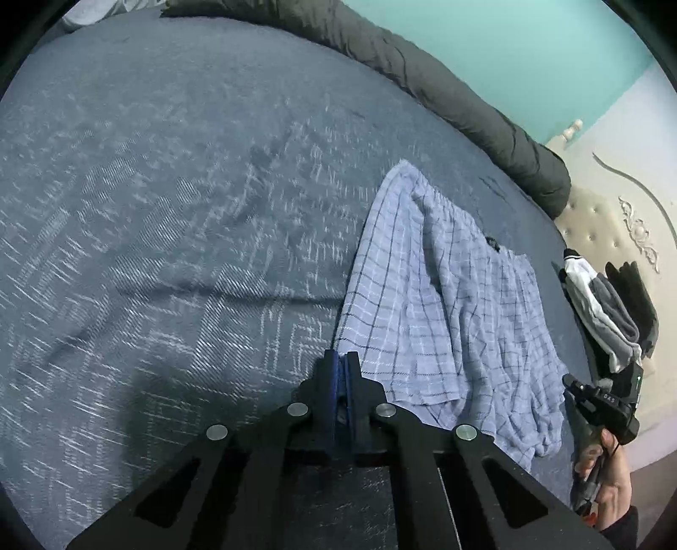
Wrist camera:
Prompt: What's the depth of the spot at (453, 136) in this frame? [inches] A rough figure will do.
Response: ~24 inches

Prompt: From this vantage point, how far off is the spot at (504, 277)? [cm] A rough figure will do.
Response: ~26 centimetres

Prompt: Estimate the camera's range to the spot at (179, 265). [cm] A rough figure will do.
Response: ~11 centimetres

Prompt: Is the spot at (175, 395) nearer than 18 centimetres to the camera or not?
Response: yes

